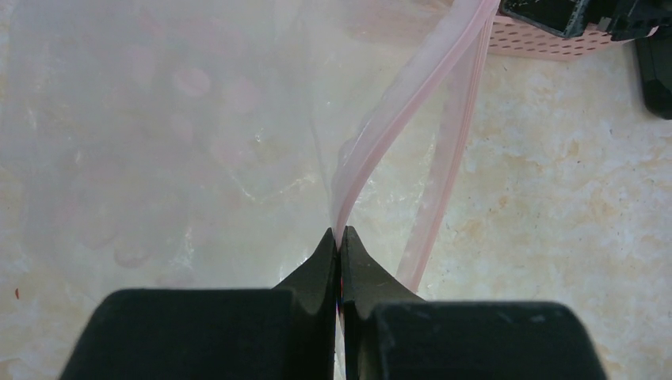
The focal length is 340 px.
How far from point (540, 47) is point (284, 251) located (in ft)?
1.11

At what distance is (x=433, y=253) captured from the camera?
363 mm

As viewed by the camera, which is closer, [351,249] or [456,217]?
[351,249]

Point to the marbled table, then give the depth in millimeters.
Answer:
(570,198), 395 millimeters

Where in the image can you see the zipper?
(422, 92)

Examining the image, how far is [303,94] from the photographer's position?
1.126ft

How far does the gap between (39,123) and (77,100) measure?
3.7cm

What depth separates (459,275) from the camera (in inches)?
14.48

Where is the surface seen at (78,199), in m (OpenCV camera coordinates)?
(-0.236, 0.008, 0.305)

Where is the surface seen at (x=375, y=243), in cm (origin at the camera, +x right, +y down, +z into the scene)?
(3.5, 5.5, 35.2)

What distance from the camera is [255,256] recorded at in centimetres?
33.1

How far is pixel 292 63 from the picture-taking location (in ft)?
1.12

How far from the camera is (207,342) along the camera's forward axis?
0.03 metres

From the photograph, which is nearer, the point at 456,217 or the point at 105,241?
the point at 105,241

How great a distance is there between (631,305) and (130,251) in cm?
55.6

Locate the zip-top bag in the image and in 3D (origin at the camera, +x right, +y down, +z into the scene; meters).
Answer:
(158, 119), at (-0.172, -0.067, 0.319)

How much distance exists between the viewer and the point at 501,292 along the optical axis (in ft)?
1.23

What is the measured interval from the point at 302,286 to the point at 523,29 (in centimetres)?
34.1

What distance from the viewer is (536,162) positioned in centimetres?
38.8
